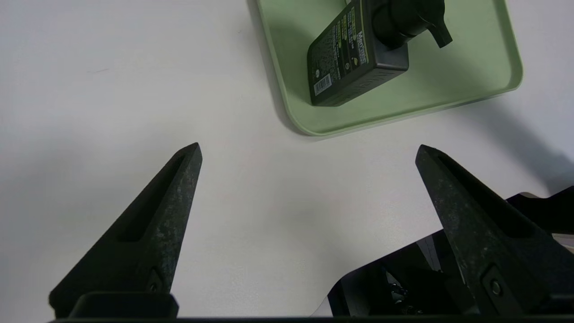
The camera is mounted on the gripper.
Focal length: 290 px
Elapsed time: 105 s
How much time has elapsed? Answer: 105 s
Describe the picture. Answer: A black gripper's two fingers reach over a pale surface toward a light green tray holding a dark bottle with a black top.
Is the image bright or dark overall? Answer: Fairly bright
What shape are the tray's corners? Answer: Rounded
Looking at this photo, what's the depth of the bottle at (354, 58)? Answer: 0.222 m
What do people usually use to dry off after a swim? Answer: A towel
